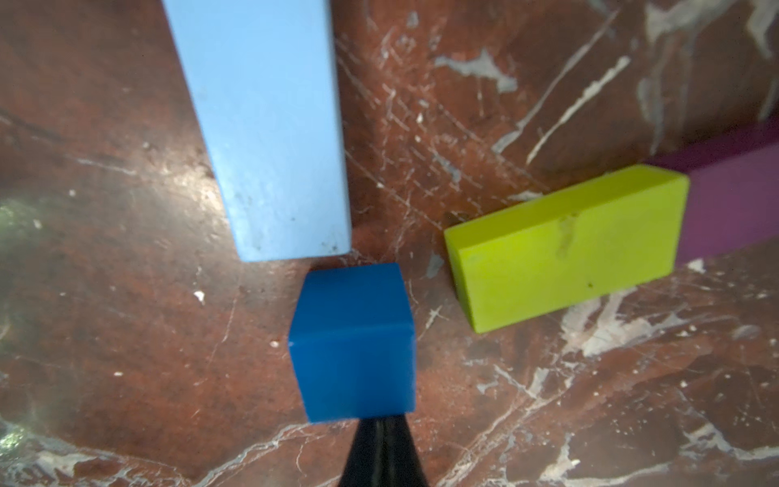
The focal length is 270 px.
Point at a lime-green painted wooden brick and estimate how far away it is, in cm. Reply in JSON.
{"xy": [582, 242], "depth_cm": 7.6}
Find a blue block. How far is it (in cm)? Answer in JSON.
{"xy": [353, 342], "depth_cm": 6.5}
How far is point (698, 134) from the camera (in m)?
0.080
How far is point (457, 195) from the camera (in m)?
0.082
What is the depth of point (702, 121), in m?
0.078
